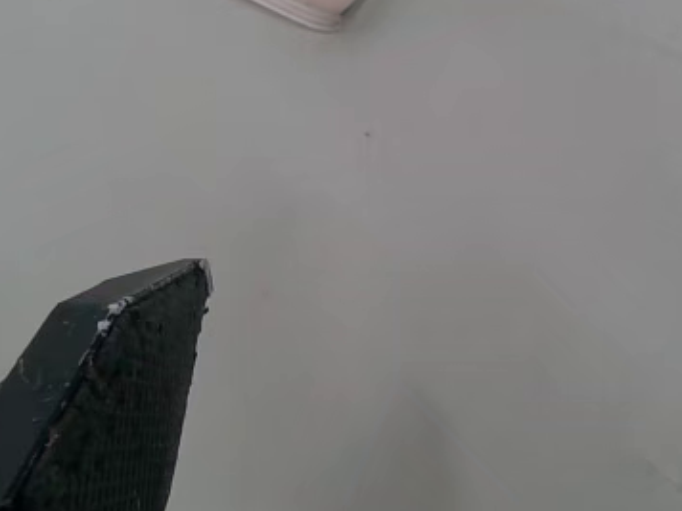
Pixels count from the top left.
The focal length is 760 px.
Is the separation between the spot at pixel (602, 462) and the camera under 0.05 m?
No.
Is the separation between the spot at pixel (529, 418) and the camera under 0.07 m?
No.
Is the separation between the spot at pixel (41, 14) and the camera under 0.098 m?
No.
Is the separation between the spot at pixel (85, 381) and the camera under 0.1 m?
Yes.
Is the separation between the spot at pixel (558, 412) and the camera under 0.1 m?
No.
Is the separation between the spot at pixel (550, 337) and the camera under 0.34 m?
Yes.
